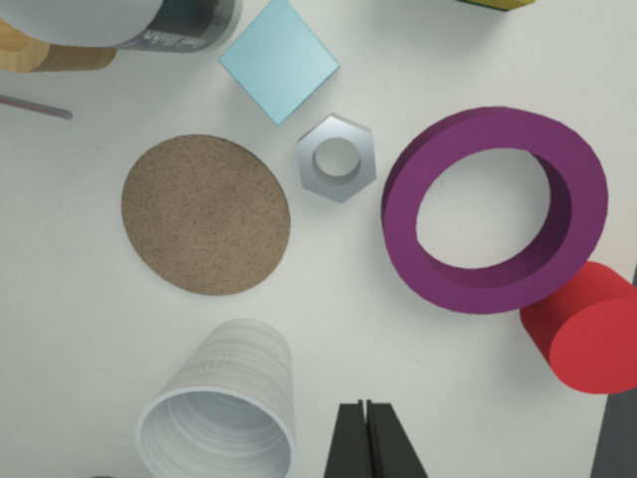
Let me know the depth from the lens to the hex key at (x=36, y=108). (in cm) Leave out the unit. 22.1
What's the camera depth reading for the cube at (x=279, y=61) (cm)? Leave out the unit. 17.3
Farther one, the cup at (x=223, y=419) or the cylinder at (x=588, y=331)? cup
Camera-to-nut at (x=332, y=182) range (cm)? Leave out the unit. 21.5
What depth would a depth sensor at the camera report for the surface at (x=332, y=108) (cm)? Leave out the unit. 21.4
